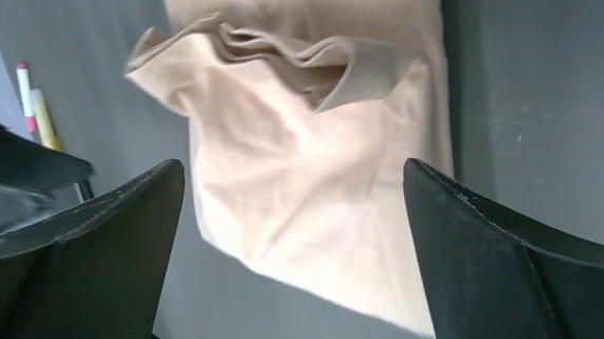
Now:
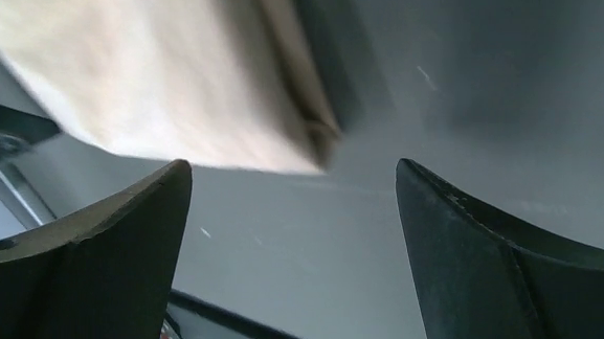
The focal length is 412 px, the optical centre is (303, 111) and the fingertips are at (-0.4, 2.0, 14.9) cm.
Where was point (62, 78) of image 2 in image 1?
[240, 212]
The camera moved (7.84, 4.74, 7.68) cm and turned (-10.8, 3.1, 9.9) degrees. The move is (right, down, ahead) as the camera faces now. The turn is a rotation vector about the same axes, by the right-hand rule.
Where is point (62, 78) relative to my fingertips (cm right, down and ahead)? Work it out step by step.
Same point in image 1: (240, 212)
Lens distortion: small
Without the rotation = (240, 212) rotated by (10.8, -3.1, -9.9) degrees = (231, 144)
Parallax in x = 231 - 62 = 169 px
Pixels from centre = 231 - 303 = -72 px
Depth = (focal length × move right - pixels from centre × move ahead) / parallax = (412 × 7.84 - (-72) × 7.68) / 169 = (3230.08 - (-552.96)) / 169 = 3783.04 / 169 = 22.4 cm
Right of the camera ≈ -13.3 cm
Down from the camera ≈ -1.8 cm
Offset = (right, down, depth) - fingertips = (-13.3, -1.8, 22.4) - (-0.4, 2.0, 14.9) = (-12.9, -3.8, 7.5) cm
If I closed now, would that point be between the fingertips? no
